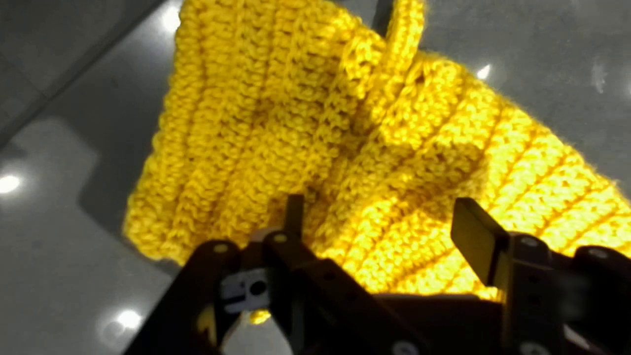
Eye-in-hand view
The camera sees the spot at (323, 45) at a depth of 16 centimeters.
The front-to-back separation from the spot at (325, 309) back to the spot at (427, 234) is 9 centimeters.
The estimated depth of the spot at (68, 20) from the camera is 18 centimeters.
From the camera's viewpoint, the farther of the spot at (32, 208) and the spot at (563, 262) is the spot at (32, 208).
